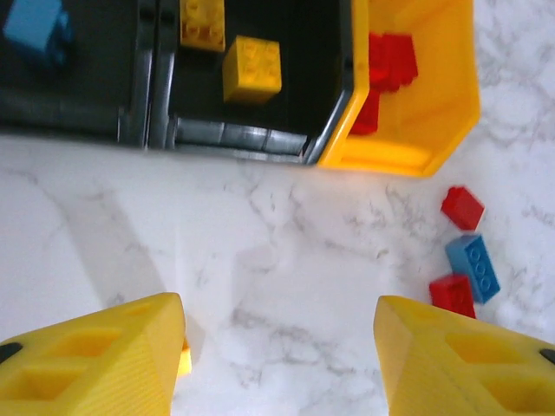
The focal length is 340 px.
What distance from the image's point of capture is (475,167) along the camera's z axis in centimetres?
37.6

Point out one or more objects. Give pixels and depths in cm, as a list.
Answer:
- yellow bin (408, 156): 28.1 cm

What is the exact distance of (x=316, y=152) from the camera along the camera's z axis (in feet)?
0.809

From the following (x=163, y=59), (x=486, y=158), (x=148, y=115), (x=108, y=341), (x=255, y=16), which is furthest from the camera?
(x=486, y=158)

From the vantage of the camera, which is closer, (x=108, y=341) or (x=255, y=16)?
(x=108, y=341)

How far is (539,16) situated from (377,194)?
0.379 meters

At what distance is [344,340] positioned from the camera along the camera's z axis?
0.290 m

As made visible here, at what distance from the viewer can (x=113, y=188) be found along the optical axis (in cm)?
22.7

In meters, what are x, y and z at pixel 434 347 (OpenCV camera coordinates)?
(0.030, 0.027, 0.064)

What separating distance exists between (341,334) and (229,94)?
21.4cm

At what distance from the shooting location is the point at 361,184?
310 millimetres

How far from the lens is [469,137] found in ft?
1.234

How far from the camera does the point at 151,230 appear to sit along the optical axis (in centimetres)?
23.4

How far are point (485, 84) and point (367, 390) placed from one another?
36.1 cm

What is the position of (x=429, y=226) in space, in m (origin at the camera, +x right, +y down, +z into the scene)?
(0.154, 0.020, 0.341)

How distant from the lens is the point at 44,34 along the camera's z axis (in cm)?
18.7

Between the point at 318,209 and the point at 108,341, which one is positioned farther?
the point at 318,209

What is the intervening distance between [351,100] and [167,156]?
13.3 cm
